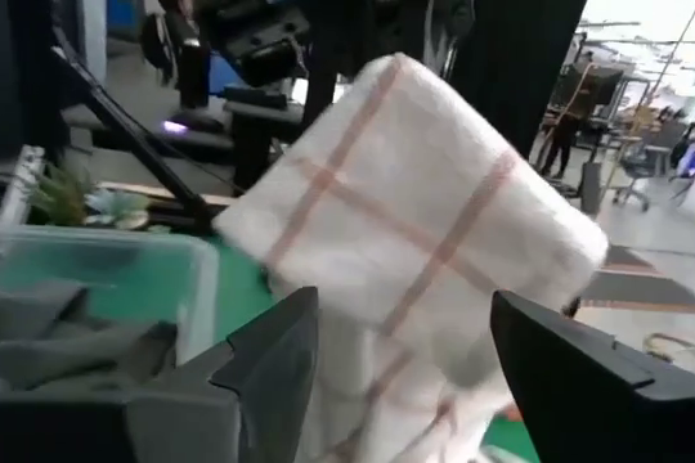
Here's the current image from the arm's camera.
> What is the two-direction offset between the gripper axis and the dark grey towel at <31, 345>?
left by 23.0 centimeters, down by 10.6 centimeters
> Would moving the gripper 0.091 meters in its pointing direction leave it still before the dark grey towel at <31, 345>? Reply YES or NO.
YES
